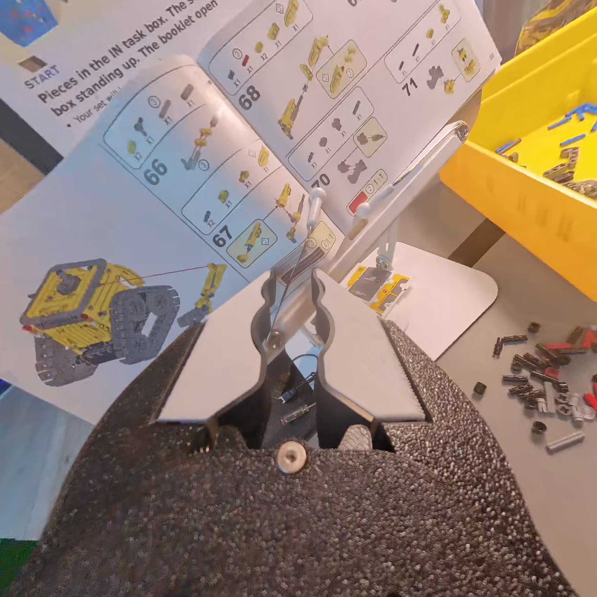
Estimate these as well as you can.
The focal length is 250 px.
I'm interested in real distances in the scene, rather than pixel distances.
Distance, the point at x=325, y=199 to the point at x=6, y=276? 16.2 cm
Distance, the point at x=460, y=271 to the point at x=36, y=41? 36.6 cm
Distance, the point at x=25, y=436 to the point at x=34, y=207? 321.5 cm
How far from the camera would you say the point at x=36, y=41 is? 11.9 cm
